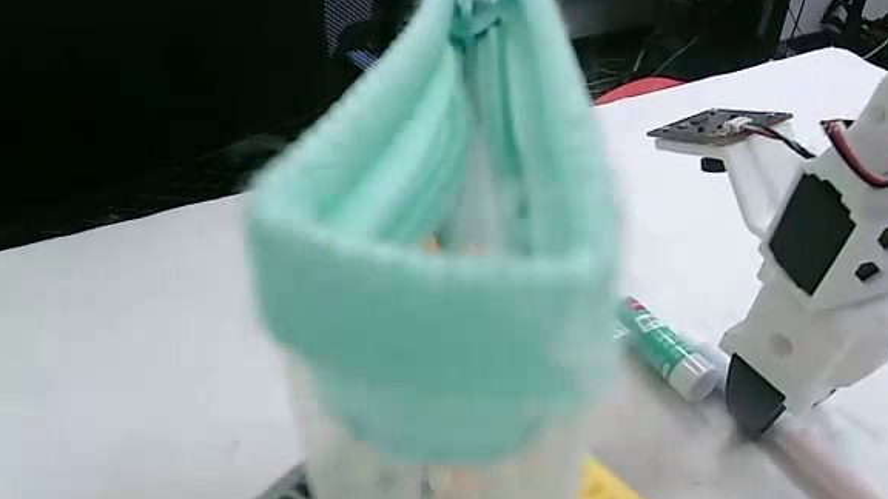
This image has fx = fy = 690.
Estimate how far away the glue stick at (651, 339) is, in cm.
33.6
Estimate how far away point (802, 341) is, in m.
0.234
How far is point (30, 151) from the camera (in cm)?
54.0
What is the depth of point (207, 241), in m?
0.424
